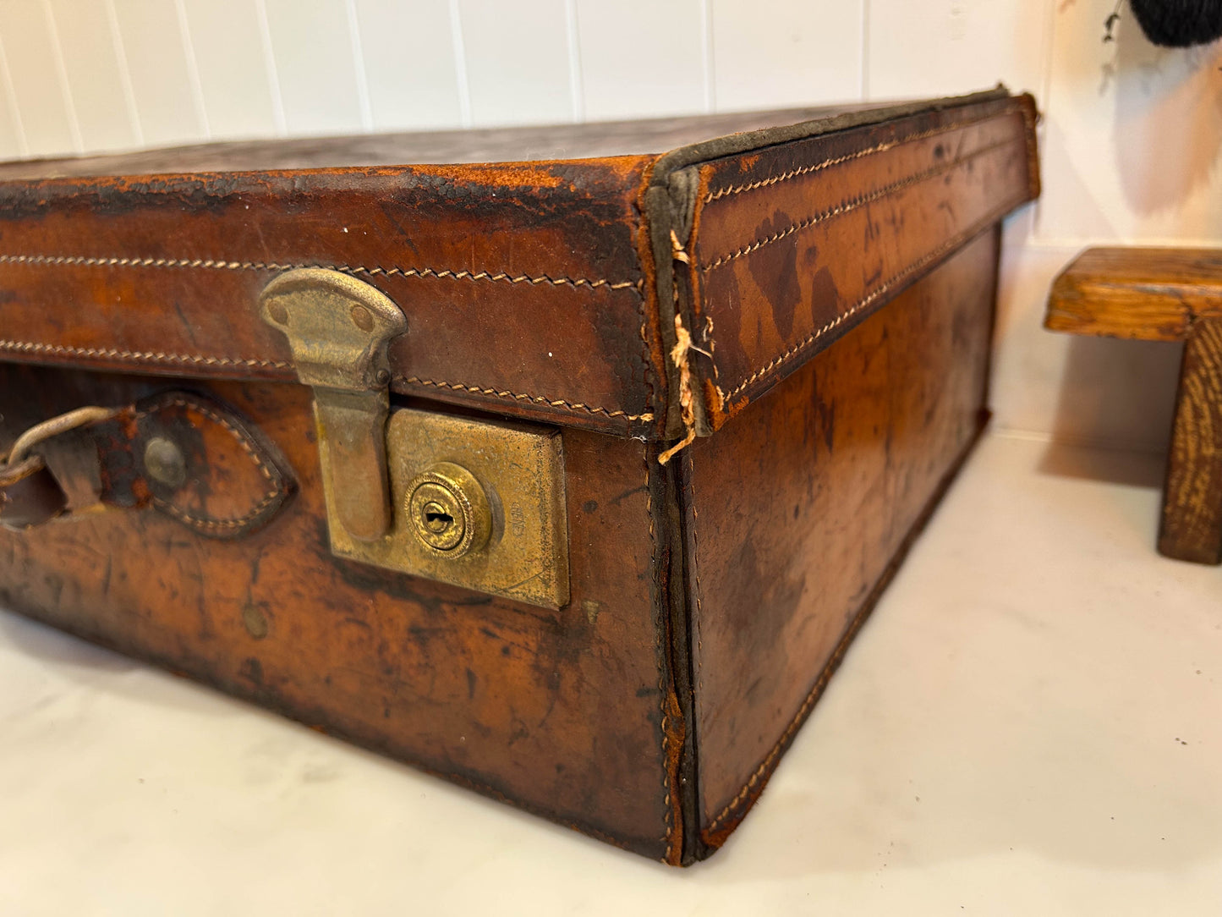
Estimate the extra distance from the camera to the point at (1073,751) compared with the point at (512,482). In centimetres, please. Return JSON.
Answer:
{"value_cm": 5.3}
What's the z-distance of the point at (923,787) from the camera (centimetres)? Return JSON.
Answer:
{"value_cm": 32.8}
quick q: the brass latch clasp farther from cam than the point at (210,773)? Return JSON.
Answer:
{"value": false}
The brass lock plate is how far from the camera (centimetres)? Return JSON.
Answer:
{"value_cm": 29.1}
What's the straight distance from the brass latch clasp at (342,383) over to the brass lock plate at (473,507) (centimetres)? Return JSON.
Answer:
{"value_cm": 4.0}
